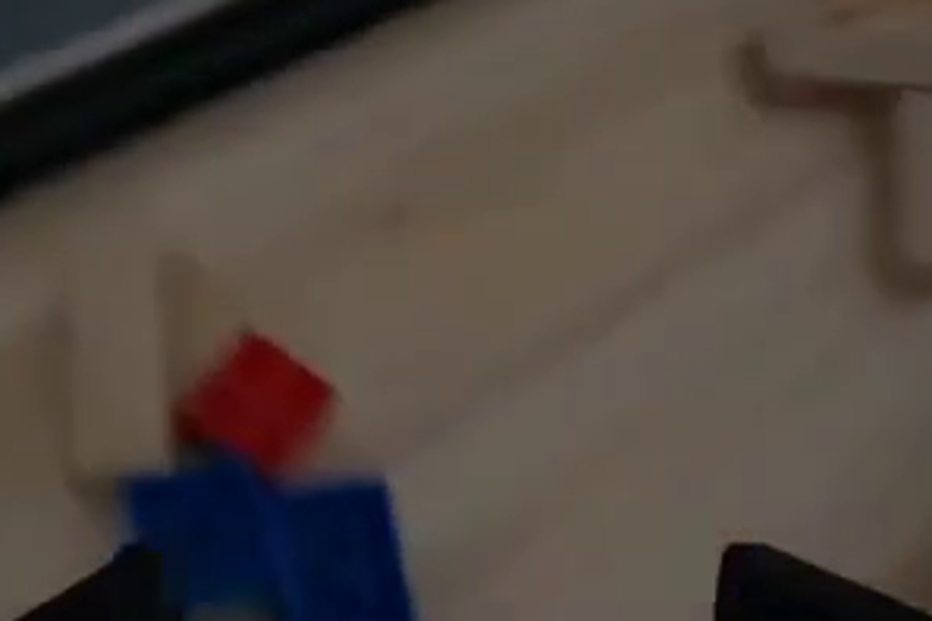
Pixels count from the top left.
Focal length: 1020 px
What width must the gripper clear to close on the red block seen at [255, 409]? 32 mm
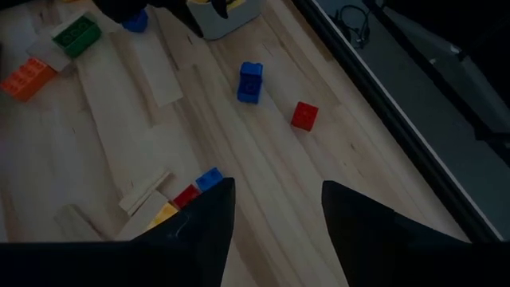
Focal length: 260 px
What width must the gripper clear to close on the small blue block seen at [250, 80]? 32 mm
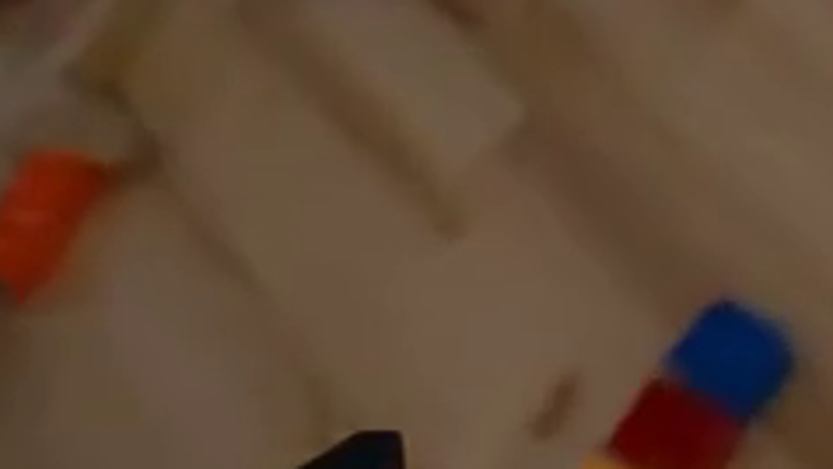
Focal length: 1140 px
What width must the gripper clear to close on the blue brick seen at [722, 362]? 36 mm
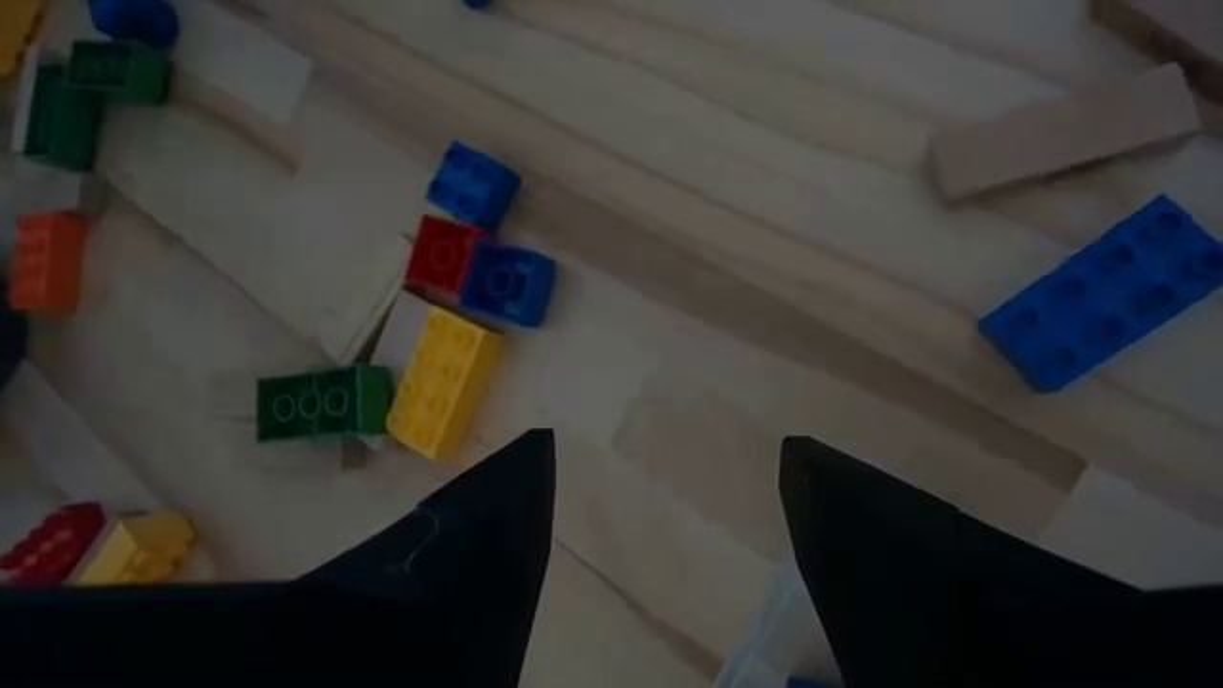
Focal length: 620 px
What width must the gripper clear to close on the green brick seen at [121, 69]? 36 mm
